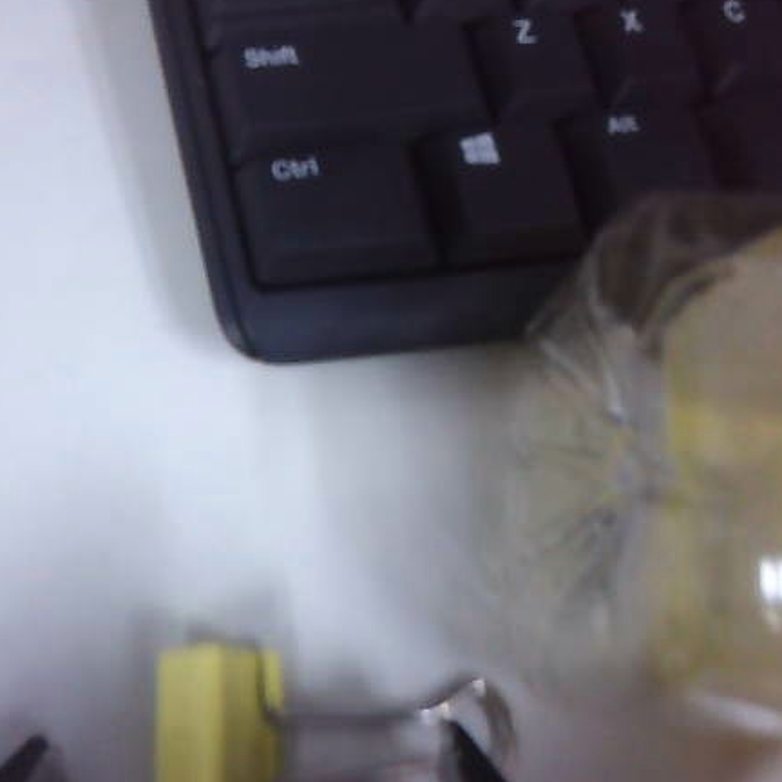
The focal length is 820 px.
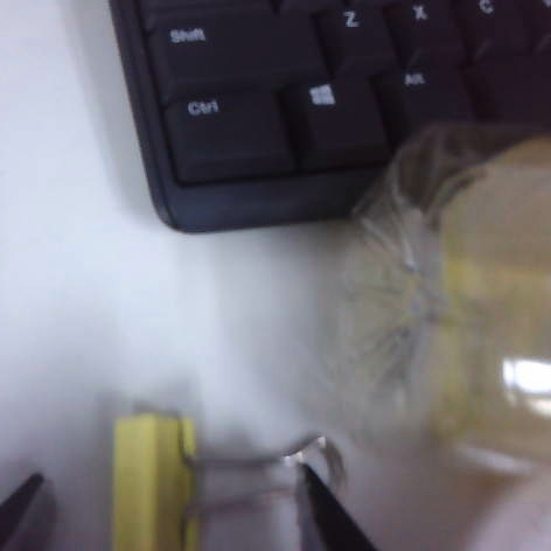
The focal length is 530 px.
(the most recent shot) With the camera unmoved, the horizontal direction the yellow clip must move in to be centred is right.
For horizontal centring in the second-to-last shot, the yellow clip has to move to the right.
